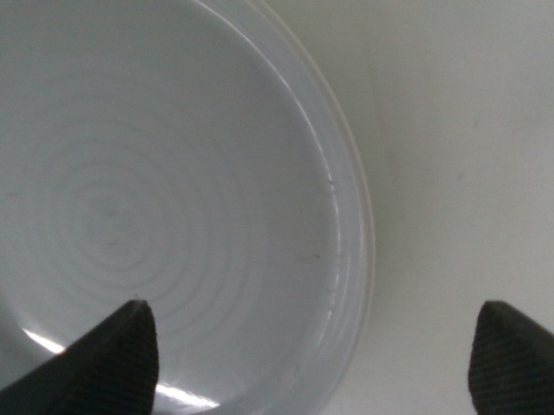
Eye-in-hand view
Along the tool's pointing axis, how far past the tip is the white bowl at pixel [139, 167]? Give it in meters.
0.088m.
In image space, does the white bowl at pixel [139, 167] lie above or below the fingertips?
Above.
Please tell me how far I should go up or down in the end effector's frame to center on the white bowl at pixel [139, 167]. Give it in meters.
Up by 0.016m.
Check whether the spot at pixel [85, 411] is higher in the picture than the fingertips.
No.
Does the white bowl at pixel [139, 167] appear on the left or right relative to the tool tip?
Left.
